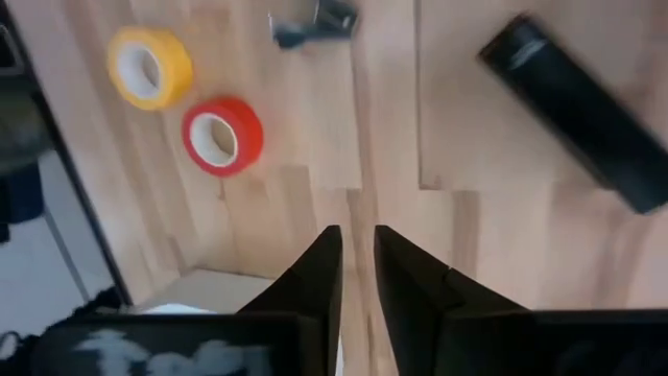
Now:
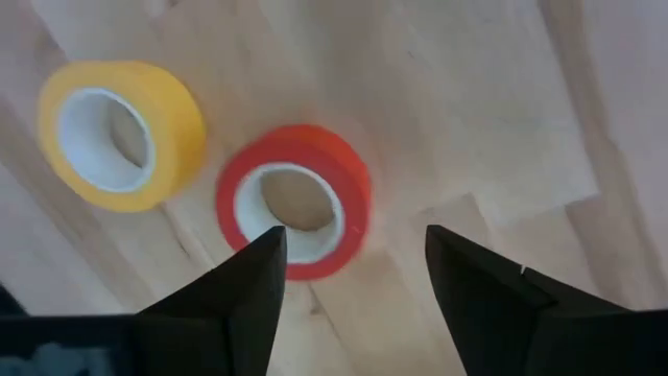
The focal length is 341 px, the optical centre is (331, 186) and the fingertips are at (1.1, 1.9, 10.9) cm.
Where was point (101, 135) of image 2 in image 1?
[139, 67]
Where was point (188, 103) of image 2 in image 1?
[187, 63]
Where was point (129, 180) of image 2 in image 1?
[148, 92]
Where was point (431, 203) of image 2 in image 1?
[289, 162]
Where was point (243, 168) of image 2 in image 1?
[200, 111]
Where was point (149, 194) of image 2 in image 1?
[154, 105]
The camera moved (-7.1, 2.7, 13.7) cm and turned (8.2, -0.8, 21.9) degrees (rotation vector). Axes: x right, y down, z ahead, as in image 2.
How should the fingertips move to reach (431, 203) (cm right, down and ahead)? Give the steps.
Match in image 1: (289, 162)
Lens distortion: small
Corrected for the turn = (289, 162) rotated by (-8.2, 0.8, -21.9) degrees = (297, 226)
Parallax in x = 297 − 431 = -134 px
Pixels from centre = 297 − 331 = -34 px
Depth = (focal length × move right − pixels from centre × move ahead) ÷ parallax = (341 × (-7.1) − (-34) × 13.7) ÷ (-134) = (-2421.1 − (-465.8)) ÷ (-134) = -1955.3 ÷ (-134) = 14.6 cm
Right of the camera = (x − centre x) × depth ÷ focal length = (431 − 331) × 14.6 ÷ 341 = 4.3 cm
Down from the camera = (y − centre y) × depth ÷ focal length = (203 − 186) × 14.6 ÷ 341 = 0.7 cm
Offset = (right, down, depth) − fingertips = (4.3, 0.7, 14.6) − (1.1, 1.9, 10.9) = (3.2, -1.2, 3.7) cm
If I closed now, would that point be between the fingertips? no
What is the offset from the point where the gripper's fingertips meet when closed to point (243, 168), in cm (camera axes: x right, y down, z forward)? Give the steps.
Match in image 1: (200, 111)
Lens distortion: small
Corrected for the turn = (200, 111) rotated by (-8.2, 0.8, -21.9) degrees = (198, 212)
Parallax in x = 198 − 243 = -45 px
Pixels from centre = 198 − 331 = -133 px
Depth = (focal length × move right − pixels from centre × move ahead) ÷ parallax = (341 × (-7.1) − (-133) × 13.7) ÷ (-45) = (-2421.1 − (-1822.1)) ÷ (-45) = -599 ÷ (-45) = 13.3 cm
Right of the camera = (x − centre x) × depth ÷ focal length = (243 − 331) × 13.3 ÷ 341 = -3.4 cm
Down from the camera = (y − centre y) × depth ÷ focal length = (168 − 186) × 13.3 ÷ 341 = -0.7 cm
Offset = (right, down, depth) − fingertips = (-3.4, -0.7, 13.3) − (1.1, 1.9, 10.9) = (-4.5, -2.6, 2.4) cm
If I closed now, would that point be between the fingertips? no
